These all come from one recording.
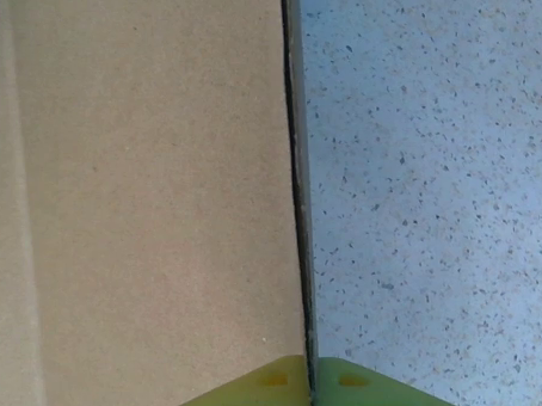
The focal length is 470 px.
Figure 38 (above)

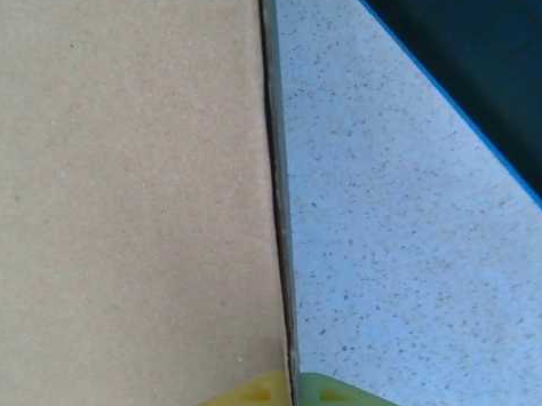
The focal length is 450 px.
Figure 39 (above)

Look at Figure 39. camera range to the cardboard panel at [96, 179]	0.24 meters
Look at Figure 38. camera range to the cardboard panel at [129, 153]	0.25 meters
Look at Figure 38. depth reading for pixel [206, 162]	0.25 meters
